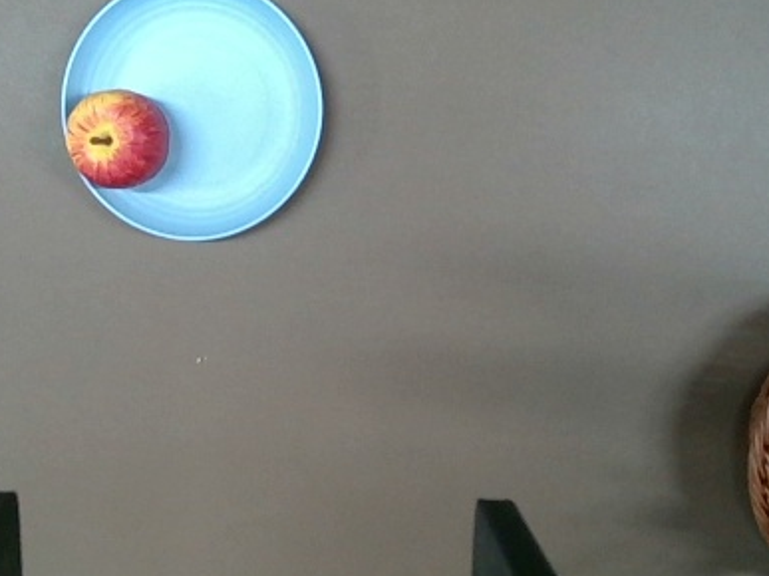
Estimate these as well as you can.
Q1. what move in the camera's directions, left/right, up/down and forward/back, gets the apple @ (116, 130) to where the blue plate @ (199, 44) is? A rough figure will do.
A1. right by 55 millimeters, up by 71 millimeters, forward by 37 millimeters

Q2. Is the apple @ (116, 130) slimmer than 50 millimeters? (Y/N)
A2. N

